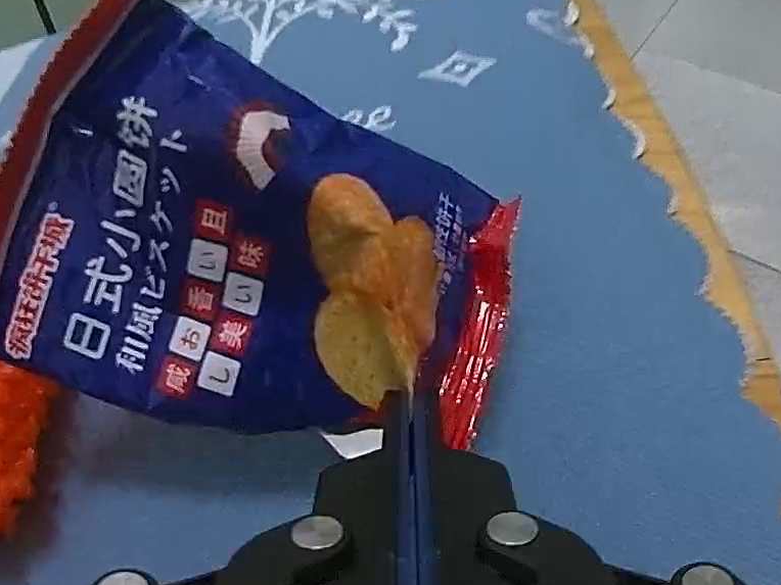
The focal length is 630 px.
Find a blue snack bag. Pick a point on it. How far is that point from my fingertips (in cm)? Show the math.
Where the fingertips would meet: pixel (414, 420), depth: about 12.9 cm
Blue snack bag: pixel (200, 248), depth: about 12.6 cm
Forward = object depth - fingertip depth = 12.6 - 12.9 = -0.3 cm
Right of the fingertips: about -4.4 cm
Down from the fingertips: about -3.6 cm
Total distance = sqrt(forward^2 + right^2 + down^2) = sqrt((-0.3)^2 + (-4.4)^2 + (-3.6)^2) = 5.7 cm
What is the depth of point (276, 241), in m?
0.125
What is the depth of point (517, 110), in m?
0.240
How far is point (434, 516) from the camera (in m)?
0.084
